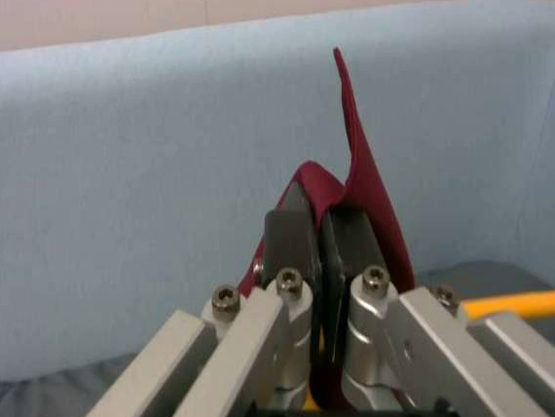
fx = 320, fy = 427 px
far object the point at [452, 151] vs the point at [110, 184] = point at [452, 151]
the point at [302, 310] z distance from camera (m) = 0.088
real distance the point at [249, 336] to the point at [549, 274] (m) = 0.714
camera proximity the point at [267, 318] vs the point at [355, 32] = point at [267, 318]
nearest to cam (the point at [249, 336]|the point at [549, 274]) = point at [249, 336]
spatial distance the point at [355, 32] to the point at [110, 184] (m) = 0.415
